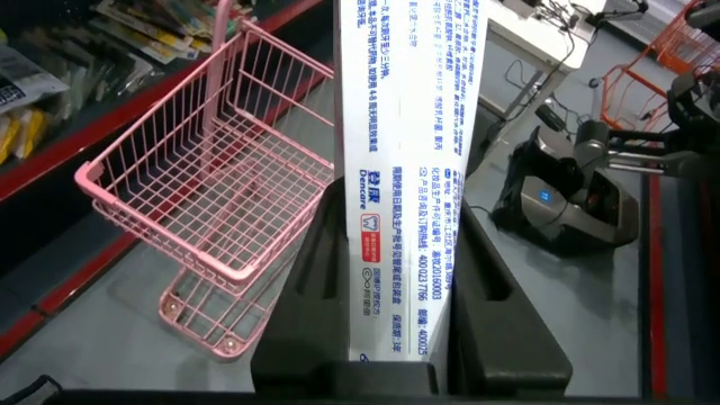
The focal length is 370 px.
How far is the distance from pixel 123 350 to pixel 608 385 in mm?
1726

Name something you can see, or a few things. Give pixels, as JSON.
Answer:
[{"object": "pink cart", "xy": [168, 225]}, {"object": "long white box", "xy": [405, 101]}]

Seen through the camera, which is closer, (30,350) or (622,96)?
(30,350)

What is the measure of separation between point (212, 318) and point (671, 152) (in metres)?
1.715

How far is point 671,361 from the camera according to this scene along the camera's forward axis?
1.460 m

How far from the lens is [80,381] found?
0.997m

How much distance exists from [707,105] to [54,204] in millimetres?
2003

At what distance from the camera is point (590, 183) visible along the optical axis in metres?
1.563

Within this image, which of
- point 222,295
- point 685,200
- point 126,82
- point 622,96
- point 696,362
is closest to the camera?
point 126,82

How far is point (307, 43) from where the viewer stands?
1.636 meters

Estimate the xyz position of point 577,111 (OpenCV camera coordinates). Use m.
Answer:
(1.457, -0.602, 2.351)

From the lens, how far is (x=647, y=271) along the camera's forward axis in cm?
170.7

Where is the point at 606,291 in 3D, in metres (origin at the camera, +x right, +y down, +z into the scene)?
(1.154, 0.390, 1.651)

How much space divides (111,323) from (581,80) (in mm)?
2998

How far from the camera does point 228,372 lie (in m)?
1.131

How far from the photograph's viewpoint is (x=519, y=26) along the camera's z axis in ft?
3.999

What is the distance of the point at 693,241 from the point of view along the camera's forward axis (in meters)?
1.842
